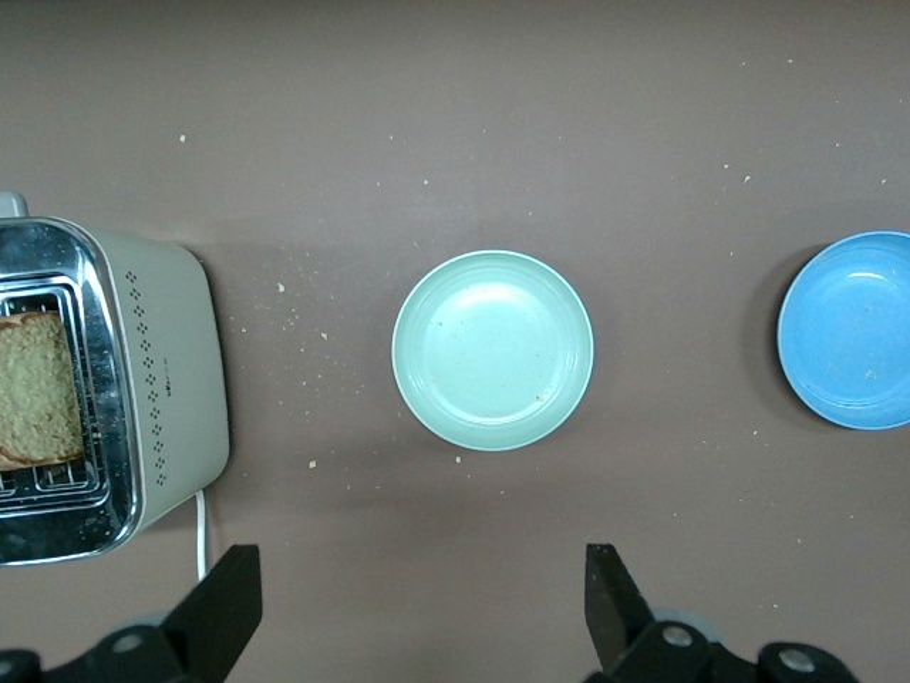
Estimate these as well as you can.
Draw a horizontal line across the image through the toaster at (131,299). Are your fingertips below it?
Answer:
yes
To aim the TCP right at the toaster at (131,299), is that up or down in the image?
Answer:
up
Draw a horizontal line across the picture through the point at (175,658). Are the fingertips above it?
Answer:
yes
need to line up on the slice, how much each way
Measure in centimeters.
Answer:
left by 28.0 centimeters, then up by 0.4 centimeters
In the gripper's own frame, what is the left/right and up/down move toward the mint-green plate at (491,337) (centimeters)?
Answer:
right by 4.2 centimeters, then up by 3.7 centimeters
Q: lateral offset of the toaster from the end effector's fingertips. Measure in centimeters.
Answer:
left by 23.5 centimeters
